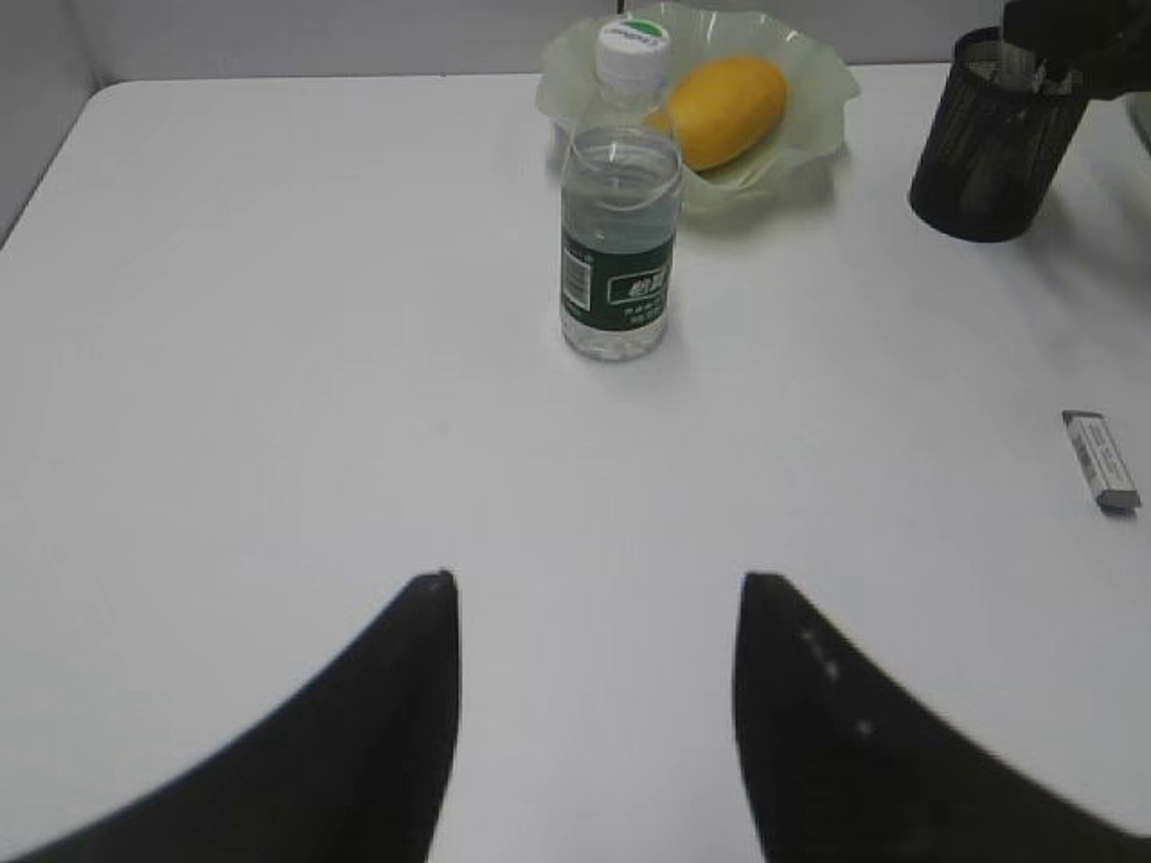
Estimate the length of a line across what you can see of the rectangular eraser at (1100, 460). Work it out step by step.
Real size ≈ 5.4 cm
Edge pixels: (1079, 413), (1122, 508)
Apparent size = √((1122 - 1079)² + (508 - 413)²) = 104 px
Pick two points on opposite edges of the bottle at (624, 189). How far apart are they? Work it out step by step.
Real size ≈ 5.5 cm
Edge pixels: (563, 189), (680, 189)
Apparent size = 680 - 563 = 117 px
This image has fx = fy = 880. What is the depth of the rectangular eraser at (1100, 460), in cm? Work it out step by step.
Distance = focal length · real size / apparent size = 880 · 5.4 / 104 = 45.7 cm
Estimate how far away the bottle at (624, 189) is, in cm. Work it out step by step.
Distance = focal length · real size / apparent size = 880 · 5.5 / 117 = 41.4 cm
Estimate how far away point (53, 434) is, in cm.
44.4
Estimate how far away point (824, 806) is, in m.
0.082
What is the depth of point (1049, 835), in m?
0.064
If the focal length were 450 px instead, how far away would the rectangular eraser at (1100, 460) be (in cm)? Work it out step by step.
Distance = focal length · real size / apparent size = 450 · 5.4 / 104 = 23.4 cm
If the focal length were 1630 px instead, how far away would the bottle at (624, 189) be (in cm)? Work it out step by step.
Distance = focal length · real size / apparent size = 1630 · 5.5 / 117 = 76.6 cm
